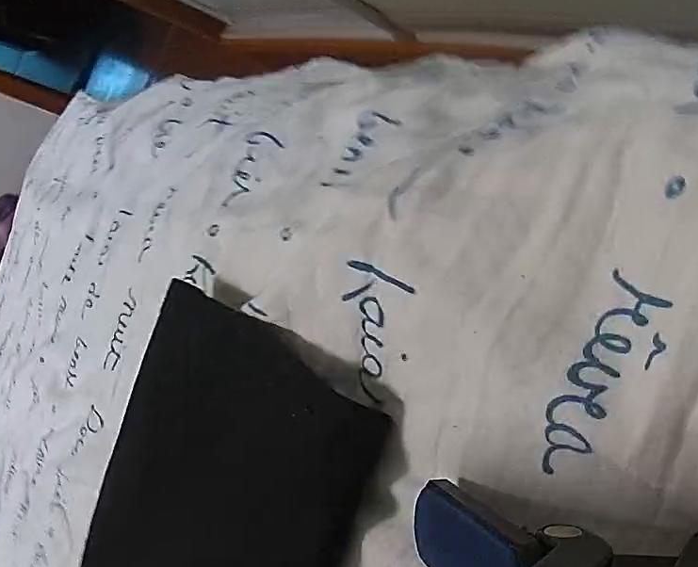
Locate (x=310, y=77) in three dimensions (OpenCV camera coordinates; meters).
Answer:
(-0.012, -0.074, 0.247)

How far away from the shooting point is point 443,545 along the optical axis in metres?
0.116

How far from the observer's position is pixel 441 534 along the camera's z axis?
118 millimetres

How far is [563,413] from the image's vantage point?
0.120 m

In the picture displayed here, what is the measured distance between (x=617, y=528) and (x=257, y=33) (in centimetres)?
144.1

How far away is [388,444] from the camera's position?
0.513 feet

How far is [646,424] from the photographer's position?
10.7 centimetres

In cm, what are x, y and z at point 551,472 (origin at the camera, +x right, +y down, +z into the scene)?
(3.7, 3.3, 12.1)

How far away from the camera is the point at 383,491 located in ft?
0.506

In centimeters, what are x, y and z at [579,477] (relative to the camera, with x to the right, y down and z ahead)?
(4.2, 3.3, 11.7)

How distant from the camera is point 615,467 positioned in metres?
0.111

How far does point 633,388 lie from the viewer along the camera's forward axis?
0.361ft

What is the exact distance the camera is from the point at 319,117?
22.4 centimetres
